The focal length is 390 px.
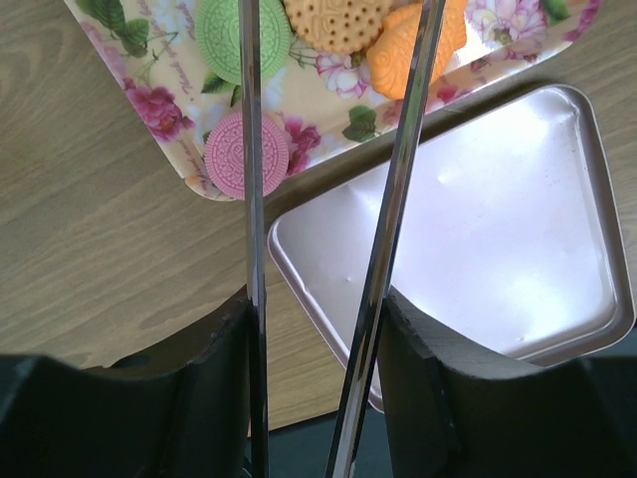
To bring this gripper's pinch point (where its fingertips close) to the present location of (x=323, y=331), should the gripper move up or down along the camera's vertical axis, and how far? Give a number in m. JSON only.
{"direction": "down", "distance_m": 0.044}

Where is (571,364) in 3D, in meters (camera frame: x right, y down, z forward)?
(0.023, 0.011, 0.036)

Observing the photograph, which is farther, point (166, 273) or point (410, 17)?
point (166, 273)

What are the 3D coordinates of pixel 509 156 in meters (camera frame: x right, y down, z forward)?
(0.103, -0.047, 0.212)

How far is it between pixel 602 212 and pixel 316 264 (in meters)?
0.172

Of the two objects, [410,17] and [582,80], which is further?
[582,80]

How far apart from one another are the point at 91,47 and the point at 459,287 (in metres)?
0.247

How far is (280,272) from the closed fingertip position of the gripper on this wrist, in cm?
10.5

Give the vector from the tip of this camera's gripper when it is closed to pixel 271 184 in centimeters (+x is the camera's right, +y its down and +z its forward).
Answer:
(-2.4, -4.7, 4.9)

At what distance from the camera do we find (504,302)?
0.836ft

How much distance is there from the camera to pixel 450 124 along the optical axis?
206 millimetres

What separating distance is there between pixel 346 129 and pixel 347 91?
0.063 ft

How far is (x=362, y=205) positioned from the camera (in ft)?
0.740

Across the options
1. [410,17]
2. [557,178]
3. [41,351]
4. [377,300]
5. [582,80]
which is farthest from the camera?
[41,351]

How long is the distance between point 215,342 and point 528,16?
200mm

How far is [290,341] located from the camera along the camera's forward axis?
27.8cm

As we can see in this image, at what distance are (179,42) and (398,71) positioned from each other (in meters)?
0.107

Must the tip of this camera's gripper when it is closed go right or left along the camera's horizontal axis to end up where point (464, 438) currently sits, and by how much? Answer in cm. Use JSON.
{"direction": "right", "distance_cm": 2.3}

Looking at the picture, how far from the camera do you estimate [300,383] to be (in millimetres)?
297

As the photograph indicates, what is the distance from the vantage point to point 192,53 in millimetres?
190

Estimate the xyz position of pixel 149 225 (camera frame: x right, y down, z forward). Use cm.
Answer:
(-10.6, -1.0, 23.7)

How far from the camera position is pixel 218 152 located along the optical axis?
0.200 metres

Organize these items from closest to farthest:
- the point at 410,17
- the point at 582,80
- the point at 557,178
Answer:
the point at 410,17, the point at 582,80, the point at 557,178

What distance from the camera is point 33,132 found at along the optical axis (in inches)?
8.36

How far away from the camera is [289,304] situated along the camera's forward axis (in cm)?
26.3

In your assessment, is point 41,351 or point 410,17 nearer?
point 410,17

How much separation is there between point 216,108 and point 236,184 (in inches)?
1.64
